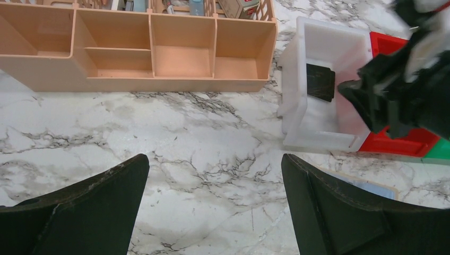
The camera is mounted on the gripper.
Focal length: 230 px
### If only the right half of the picture were blacked out, would the dark card located at (321, 82) be mostly blacked out too?
yes

### If I pad the canvas so the dark card located at (321, 82) ends up centred, which side needs no padding, left or right?
left

